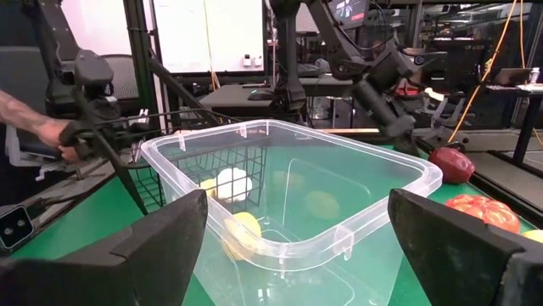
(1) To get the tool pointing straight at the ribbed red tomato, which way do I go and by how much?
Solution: 24.5 centimetres right and 12.6 centimetres down
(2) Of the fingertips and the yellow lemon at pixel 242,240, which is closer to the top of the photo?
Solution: the fingertips
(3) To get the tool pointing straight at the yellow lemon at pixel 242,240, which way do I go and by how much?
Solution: 2.7 centimetres left and 3.5 centimetres down
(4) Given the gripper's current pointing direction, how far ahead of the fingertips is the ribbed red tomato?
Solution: 20.3 centimetres
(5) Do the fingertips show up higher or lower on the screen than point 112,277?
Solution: higher
